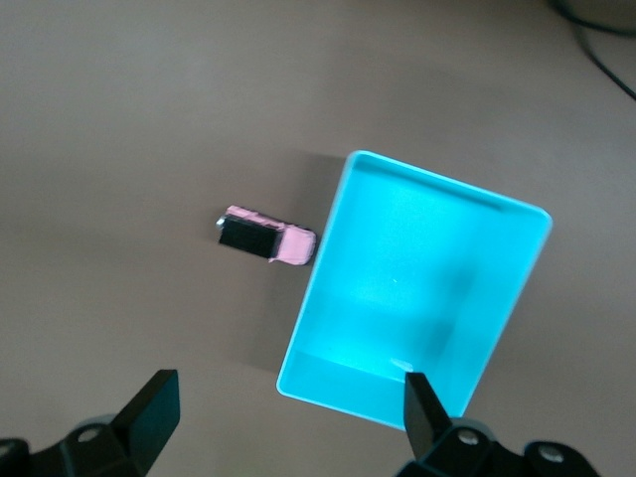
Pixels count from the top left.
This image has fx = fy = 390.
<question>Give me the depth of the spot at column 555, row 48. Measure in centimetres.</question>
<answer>50.1 cm.</answer>
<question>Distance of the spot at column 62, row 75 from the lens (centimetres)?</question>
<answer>52.0 cm.</answer>
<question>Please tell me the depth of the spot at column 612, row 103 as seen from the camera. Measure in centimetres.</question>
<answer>51.3 cm.</answer>
